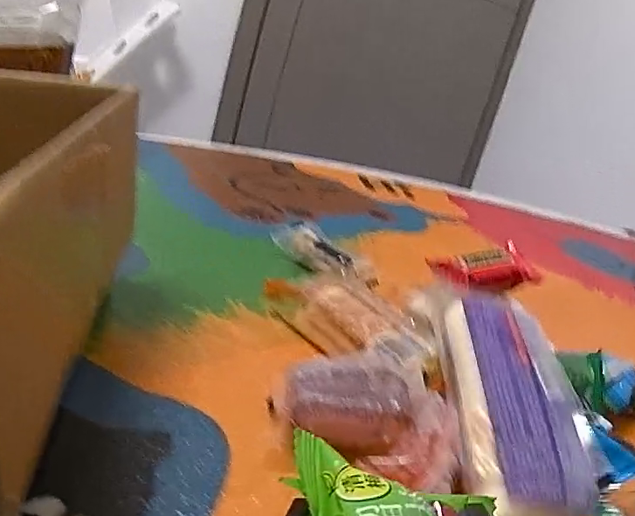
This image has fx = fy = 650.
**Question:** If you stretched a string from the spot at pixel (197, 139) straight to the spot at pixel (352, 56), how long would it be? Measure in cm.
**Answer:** Roughly 53.6 centimeters

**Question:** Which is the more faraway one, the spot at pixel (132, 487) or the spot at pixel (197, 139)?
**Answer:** The spot at pixel (197, 139)

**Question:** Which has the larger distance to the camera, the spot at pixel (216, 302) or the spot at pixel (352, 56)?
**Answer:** The spot at pixel (352, 56)

